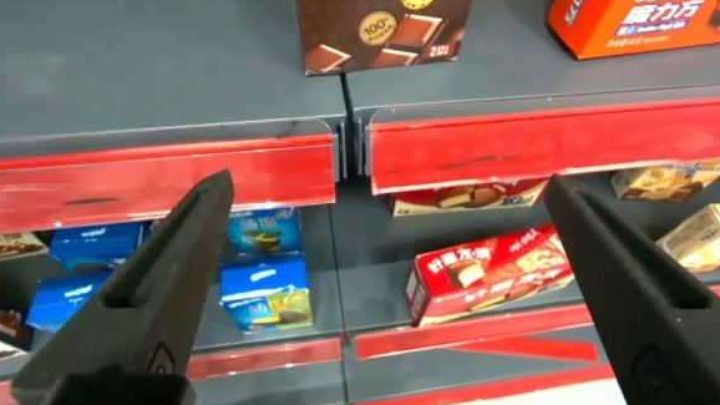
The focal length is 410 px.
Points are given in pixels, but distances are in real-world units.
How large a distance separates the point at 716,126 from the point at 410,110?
0.614ft

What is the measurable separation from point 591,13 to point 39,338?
0.69 m

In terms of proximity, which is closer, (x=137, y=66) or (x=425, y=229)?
(x=137, y=66)

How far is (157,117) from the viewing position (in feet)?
0.67

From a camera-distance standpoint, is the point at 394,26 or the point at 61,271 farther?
the point at 61,271

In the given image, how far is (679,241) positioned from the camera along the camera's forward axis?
0.61 metres

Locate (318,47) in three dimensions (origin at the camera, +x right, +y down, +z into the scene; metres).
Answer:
(-0.021, -0.079, 0.208)

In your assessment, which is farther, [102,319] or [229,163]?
[229,163]

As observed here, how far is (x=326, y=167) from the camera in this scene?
21.6 centimetres

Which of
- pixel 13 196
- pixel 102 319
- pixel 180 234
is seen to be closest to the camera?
pixel 102 319

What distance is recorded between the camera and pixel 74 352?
0.219 feet

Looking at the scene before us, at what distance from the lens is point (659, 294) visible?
8.0 cm

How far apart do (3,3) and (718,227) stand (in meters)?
0.79

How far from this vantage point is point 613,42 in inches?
9.07

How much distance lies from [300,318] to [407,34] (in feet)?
1.40

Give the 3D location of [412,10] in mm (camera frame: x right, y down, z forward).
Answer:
(26, -95, 199)

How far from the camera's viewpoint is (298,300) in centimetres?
49.8

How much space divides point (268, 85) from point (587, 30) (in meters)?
0.18

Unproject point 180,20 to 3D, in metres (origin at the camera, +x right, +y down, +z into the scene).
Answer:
(-0.110, -0.111, 0.247)

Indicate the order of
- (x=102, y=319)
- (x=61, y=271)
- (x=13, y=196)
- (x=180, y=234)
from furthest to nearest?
(x=61, y=271) > (x=13, y=196) > (x=180, y=234) > (x=102, y=319)

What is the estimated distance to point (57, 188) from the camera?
0.661 ft

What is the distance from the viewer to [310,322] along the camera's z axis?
22.22 inches

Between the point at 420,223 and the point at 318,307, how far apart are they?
213 mm
